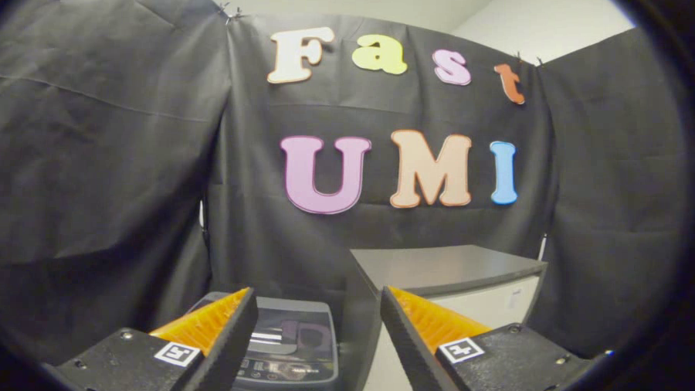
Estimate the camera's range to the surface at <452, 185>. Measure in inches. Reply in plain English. The estimated depth of the surface at <452, 185> from the camera is 31.6 inches.
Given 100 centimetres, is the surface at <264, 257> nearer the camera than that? Yes.
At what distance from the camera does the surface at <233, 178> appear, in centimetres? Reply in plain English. The distance from the camera to the surface at <233, 178> is 67.3 centimetres.
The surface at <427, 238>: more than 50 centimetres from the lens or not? Yes.
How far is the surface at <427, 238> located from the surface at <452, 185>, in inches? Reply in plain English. The distance separating the surface at <427, 238> and the surface at <452, 185> is roughly 8.7 inches.
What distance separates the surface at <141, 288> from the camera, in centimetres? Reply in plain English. The surface at <141, 288> has a depth from the camera of 42.6 centimetres.
